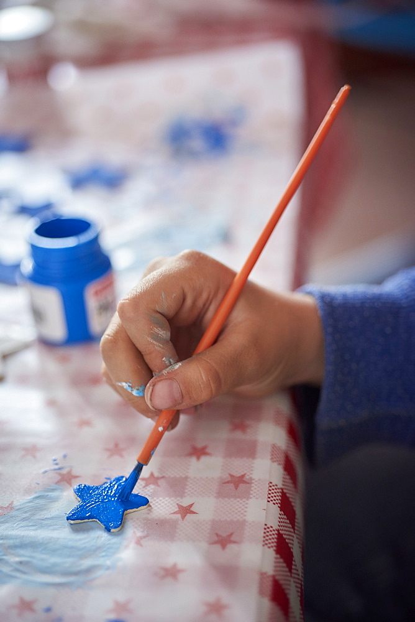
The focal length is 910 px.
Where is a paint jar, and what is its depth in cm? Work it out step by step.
Location: (68, 280)
Endpoints: (59, 216), (76, 341)
Size in the image = sqrt((76 - 59)^2 + (341 - 216)^2) = 126 px
Actual size: about 5.8 cm
Depth = focal length * actual size / size in the image = 910 * 5.8 / 126 = 41.9 cm
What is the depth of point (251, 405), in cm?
38.4
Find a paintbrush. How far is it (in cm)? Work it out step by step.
Location: (240, 283)
Endpoints: (122, 498), (346, 84)
Size in the image = sqrt((346 - 122)^2 + (498 - 84)^2) = 471 px
Actual size: about 18.6 cm
Depth = focal length * actual size / size in the image = 910 * 18.6 / 471 = 35.9 cm
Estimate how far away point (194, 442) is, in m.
0.365
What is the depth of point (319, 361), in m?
0.396
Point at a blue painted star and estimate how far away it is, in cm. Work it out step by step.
Location: (105, 504)
Endpoints: (68, 512), (148, 499)
Size in the image = sqrt((148 - 68)^2 + (512 - 499)^2) = 81 px
Actual size: about 3.0 cm
Depth = focal length * actual size / size in the image = 910 * 3.0 / 81 = 33.7 cm
